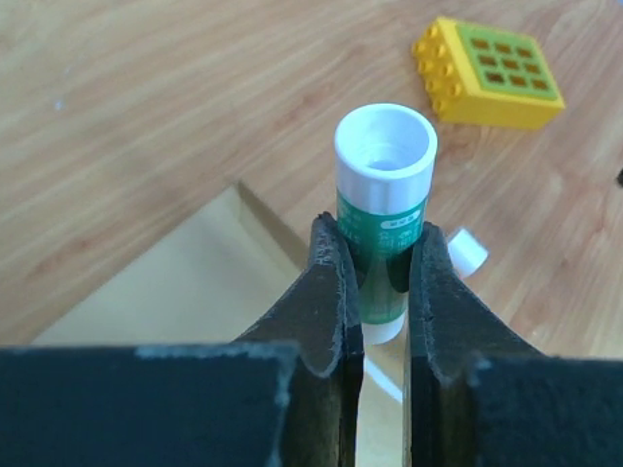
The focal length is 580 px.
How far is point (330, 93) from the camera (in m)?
0.34
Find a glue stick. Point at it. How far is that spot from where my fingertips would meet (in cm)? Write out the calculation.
Where the fingertips would meet: at (388, 235), depth ≈ 14.9 cm
Glue stick: at (385, 135), depth ≈ 11.4 cm
Ahead = object depth − fingertip depth = 11.4 − 14.9 = -3.5 cm
Right of the fingertips ≈ 0.0 cm
Down from the fingertips ≈ -2.4 cm
Total distance = √(ahead² + right² + down²) = √((-3.5)² + 0.0² + (-2.4)²) = 4.2 cm
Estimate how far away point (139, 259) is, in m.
0.23
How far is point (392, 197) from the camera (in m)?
0.11
